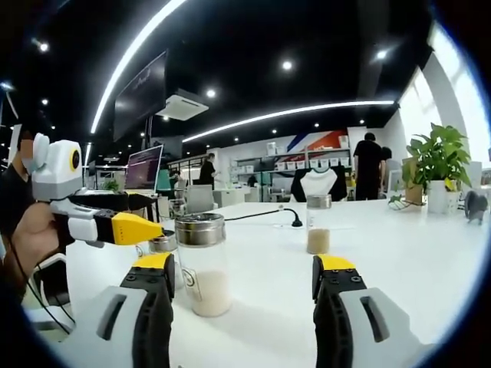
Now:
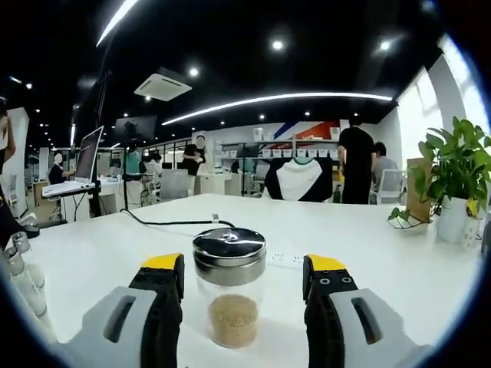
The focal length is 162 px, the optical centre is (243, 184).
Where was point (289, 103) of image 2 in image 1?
[299, 116]
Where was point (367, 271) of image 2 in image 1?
[373, 227]
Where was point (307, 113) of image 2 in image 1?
[316, 125]
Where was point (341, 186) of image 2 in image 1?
[354, 191]
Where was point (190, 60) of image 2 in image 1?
[206, 82]
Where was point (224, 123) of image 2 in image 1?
[238, 140]
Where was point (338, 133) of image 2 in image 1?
[347, 141]
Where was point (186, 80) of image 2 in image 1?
[203, 101]
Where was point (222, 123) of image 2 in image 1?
[236, 139]
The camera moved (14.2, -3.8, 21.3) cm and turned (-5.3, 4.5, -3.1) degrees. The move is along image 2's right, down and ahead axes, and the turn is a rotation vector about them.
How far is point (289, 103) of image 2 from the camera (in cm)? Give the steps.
Match in image 1: (299, 116)
Lens distortion: too large to triangulate
Estimated depth ≈ 413.0 cm
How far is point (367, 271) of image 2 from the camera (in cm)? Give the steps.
Match in image 1: (373, 227)
Lens distortion: too large to triangulate
Estimated depth ≈ 19.5 cm
